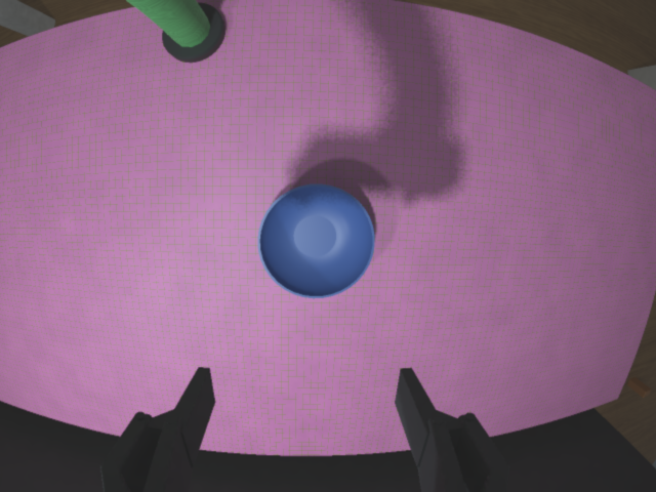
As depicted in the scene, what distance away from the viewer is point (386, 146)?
455 mm

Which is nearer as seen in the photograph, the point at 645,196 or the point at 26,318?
the point at 26,318

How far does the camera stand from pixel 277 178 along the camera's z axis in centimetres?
45.4

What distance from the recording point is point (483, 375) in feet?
1.84

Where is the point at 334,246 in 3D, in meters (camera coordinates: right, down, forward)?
(0.009, 0.001, 0.477)

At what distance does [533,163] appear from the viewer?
47.7 cm

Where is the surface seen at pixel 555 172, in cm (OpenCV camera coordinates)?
(38.4, -12.2, 48.4)

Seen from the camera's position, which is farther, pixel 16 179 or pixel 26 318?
pixel 26 318

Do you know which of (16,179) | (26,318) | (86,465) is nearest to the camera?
(16,179)

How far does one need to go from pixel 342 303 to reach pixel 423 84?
0.34m

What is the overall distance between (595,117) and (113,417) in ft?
3.54

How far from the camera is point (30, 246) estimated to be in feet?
1.44

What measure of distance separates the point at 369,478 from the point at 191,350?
1.494 feet

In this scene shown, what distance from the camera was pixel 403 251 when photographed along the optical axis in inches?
19.35

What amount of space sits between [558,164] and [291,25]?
18.72 inches

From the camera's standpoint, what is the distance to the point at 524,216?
1.628 ft

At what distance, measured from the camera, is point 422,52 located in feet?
1.40

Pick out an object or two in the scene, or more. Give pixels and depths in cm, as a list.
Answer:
- bowl [316, 241]: 47.4 cm
